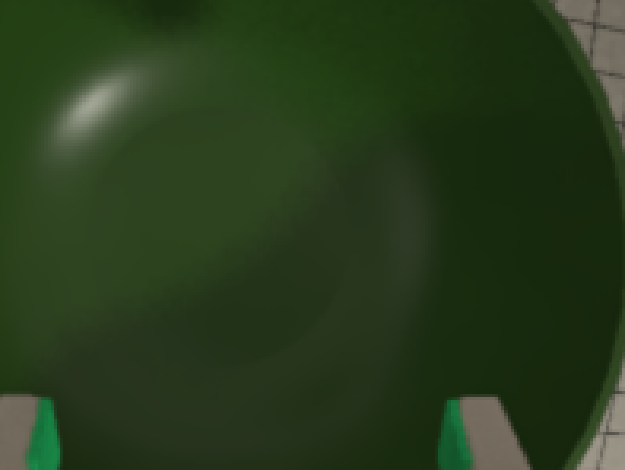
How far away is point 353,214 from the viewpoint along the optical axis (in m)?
0.244

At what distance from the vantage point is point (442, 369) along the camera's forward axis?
0.232 meters

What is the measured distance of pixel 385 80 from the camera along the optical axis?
0.228 metres

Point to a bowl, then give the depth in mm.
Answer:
(217, 239), 242 mm

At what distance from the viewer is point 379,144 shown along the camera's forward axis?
0.238 m
